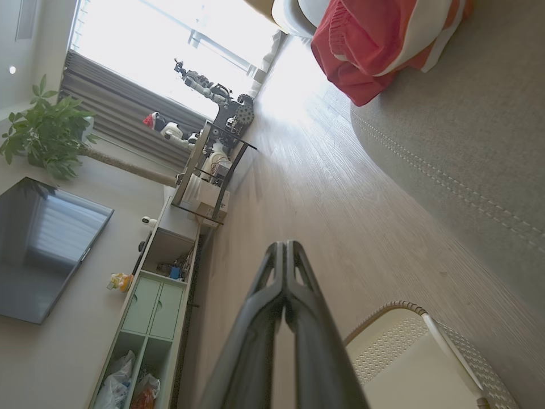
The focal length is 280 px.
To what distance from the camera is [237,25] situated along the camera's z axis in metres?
3.45

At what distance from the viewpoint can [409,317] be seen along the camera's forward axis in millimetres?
431

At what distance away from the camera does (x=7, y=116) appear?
316.8 cm

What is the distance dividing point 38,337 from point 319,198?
1.86 meters

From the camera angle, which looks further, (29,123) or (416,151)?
(29,123)

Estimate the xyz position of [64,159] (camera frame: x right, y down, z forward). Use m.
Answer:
(-2.239, -0.485, 3.083)

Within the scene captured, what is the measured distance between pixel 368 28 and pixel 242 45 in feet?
12.38

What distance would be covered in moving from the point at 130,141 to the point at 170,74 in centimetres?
102.7

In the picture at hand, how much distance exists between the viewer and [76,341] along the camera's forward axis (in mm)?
1764

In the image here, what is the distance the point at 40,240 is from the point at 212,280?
4.446 feet

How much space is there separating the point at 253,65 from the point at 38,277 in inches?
124.42

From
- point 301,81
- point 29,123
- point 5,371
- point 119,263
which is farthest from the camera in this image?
point 29,123

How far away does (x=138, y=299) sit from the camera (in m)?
1.77

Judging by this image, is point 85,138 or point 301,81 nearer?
point 301,81

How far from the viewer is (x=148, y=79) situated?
3.70 meters

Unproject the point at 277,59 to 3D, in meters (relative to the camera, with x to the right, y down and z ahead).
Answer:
(0.064, -1.713, 3.328)

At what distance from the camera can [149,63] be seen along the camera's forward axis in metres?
3.61

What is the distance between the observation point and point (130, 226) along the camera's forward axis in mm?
2710

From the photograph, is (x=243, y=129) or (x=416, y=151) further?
(x=243, y=129)

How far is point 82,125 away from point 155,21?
1508 millimetres

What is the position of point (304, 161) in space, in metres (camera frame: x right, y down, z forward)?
(0.158, -0.213, 1.413)

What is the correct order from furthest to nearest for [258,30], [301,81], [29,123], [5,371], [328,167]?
[258,30] → [29,123] → [301,81] → [5,371] → [328,167]

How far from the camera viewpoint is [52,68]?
3.49 m
